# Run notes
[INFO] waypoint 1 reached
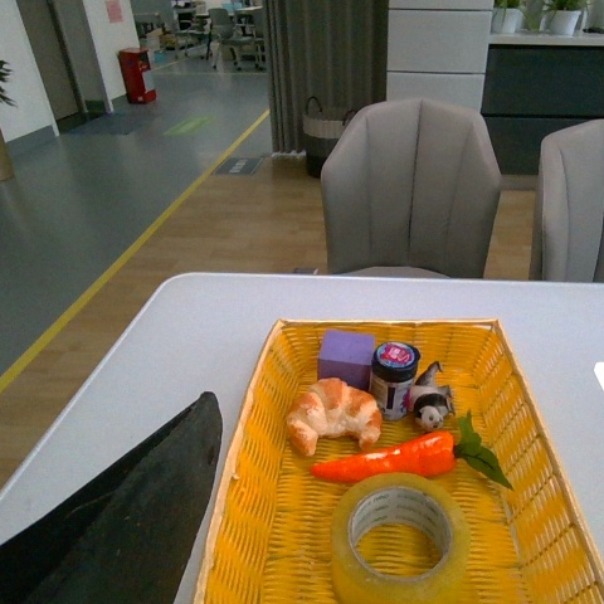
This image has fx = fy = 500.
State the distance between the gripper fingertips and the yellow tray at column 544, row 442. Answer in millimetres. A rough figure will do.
393
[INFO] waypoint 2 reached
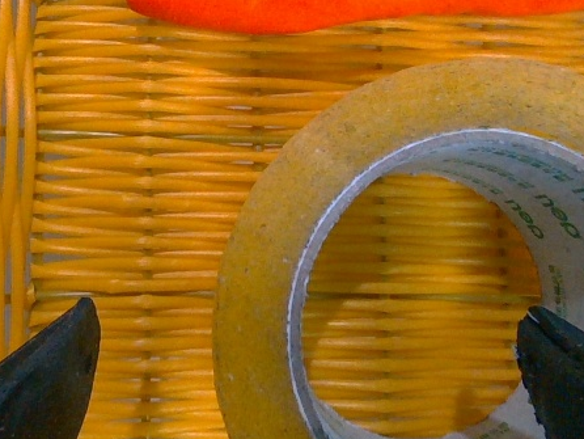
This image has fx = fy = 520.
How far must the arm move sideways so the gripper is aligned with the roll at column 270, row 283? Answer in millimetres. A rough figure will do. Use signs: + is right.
-6
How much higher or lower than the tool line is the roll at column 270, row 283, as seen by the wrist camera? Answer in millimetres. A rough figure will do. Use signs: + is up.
+8
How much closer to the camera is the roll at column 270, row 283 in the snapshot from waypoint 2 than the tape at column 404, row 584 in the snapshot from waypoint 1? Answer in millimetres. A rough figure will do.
252
